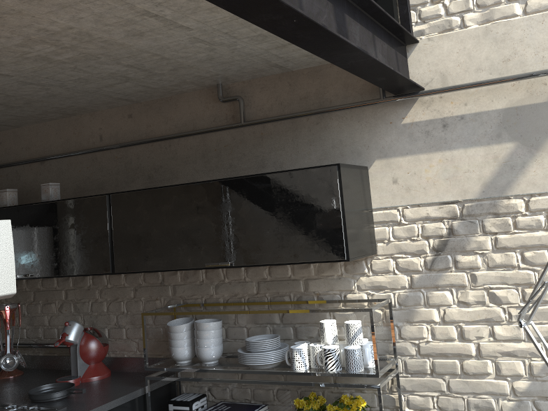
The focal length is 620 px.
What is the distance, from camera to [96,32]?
2.31m

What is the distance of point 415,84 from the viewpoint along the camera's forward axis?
2.72 meters

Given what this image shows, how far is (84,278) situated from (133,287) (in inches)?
14.5

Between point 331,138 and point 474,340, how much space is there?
1143mm

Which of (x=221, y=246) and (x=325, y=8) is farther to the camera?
(x=221, y=246)

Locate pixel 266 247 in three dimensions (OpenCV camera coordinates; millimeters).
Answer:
(-33, 189, 2829)

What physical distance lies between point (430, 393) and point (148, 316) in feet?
5.32

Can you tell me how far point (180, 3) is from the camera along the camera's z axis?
2.08 m

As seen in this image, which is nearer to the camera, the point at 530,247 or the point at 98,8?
the point at 98,8

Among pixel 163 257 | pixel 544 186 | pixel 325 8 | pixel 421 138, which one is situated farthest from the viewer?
pixel 163 257

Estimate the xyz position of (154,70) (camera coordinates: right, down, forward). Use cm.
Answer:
(-58, -65, 294)

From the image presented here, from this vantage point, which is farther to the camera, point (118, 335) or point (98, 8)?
point (118, 335)

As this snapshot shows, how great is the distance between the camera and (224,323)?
3364 mm

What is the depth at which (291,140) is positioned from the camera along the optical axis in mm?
3186

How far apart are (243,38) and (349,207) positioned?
0.86 m

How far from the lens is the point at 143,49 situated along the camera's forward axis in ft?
8.49

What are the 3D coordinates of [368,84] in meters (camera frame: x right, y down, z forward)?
(0.46, -0.59, 2.99)

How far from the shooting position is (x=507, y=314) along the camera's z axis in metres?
2.73

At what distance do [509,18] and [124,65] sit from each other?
175cm

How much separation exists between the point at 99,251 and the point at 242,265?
861 millimetres

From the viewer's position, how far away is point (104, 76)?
297cm

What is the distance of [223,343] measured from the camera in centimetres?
337

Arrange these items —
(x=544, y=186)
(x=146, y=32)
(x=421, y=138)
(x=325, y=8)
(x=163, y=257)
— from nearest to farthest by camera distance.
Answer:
1. (x=325, y=8)
2. (x=146, y=32)
3. (x=544, y=186)
4. (x=421, y=138)
5. (x=163, y=257)
